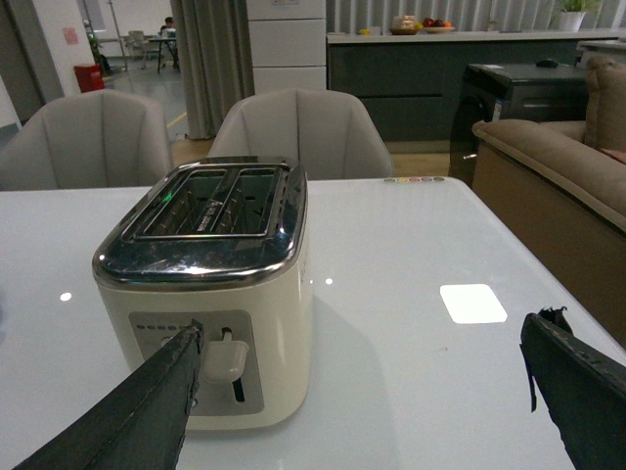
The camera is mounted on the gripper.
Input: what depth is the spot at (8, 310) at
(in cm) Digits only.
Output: 51.6
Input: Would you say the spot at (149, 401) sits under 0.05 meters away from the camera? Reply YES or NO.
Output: NO
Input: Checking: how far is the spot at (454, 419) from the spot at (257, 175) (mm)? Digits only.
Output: 314
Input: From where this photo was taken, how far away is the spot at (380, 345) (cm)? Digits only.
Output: 45.0
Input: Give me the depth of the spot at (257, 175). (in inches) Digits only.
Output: 16.6
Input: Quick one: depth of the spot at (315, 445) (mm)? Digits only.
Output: 347
